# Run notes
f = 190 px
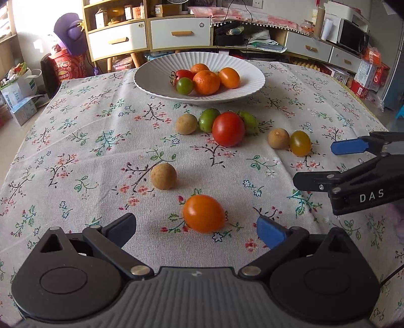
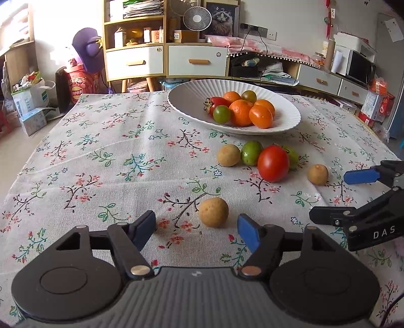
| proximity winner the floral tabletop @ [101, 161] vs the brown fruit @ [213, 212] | The brown fruit. |
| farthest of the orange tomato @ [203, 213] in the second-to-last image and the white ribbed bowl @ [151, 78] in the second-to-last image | The white ribbed bowl. |
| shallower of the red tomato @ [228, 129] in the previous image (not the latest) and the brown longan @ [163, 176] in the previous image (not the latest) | The brown longan. |
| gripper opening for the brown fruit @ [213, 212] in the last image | 25 mm. |
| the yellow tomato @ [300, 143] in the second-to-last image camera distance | 198 mm. |
